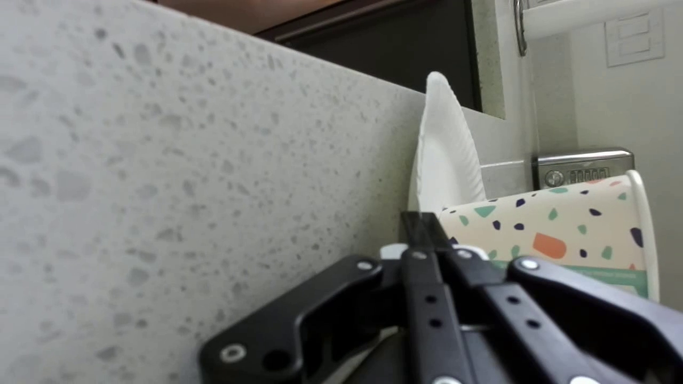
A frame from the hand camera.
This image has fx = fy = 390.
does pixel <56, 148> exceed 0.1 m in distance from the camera No.
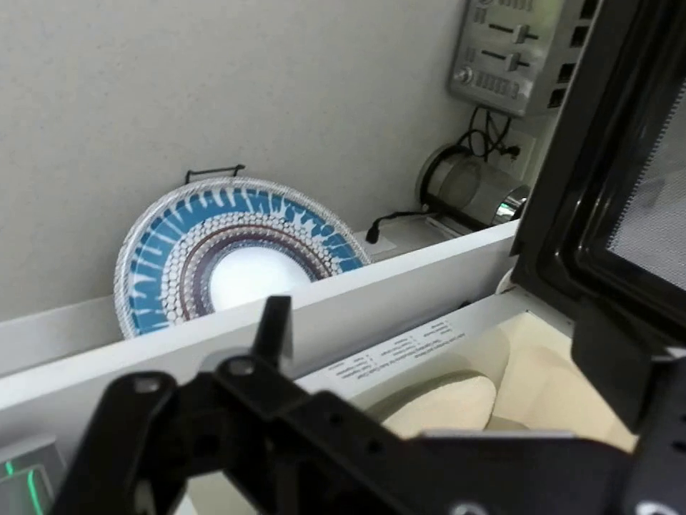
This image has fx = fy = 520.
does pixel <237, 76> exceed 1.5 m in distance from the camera No.
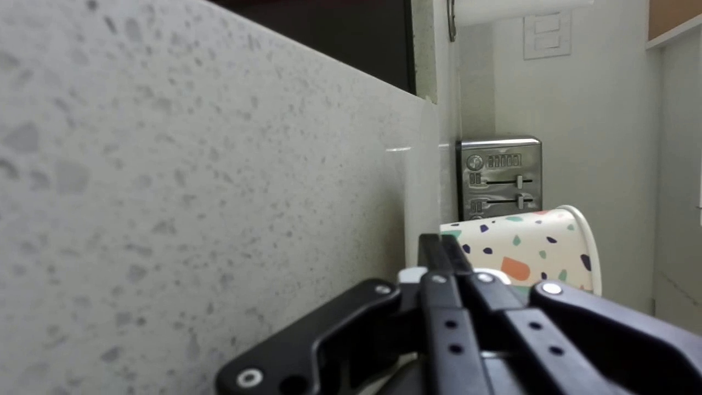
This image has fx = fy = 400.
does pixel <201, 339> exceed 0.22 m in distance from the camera No.
